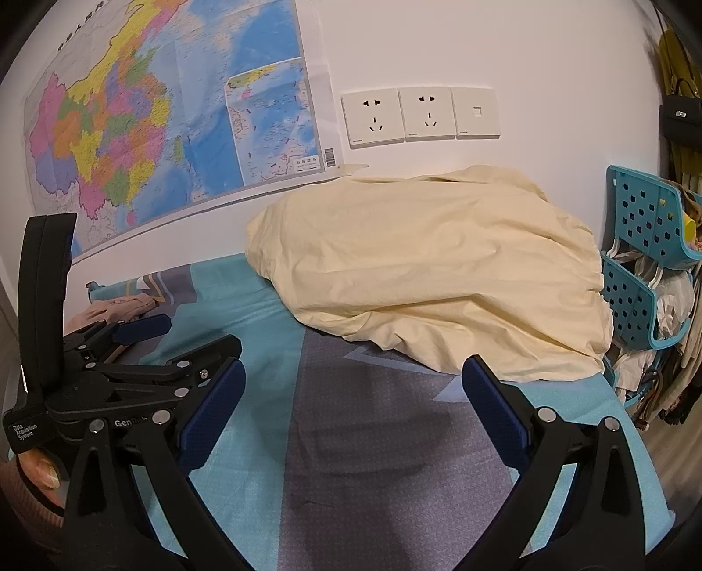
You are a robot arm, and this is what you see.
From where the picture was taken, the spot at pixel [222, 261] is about 44.3 cm away.
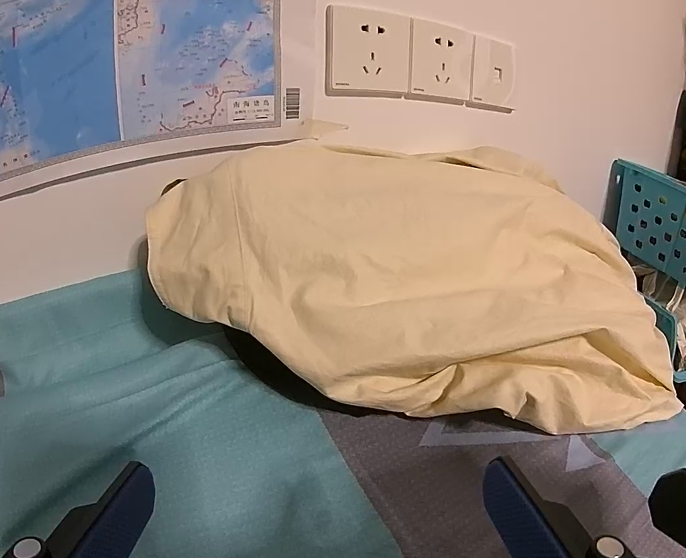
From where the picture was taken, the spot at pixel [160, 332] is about 33.4 cm away.
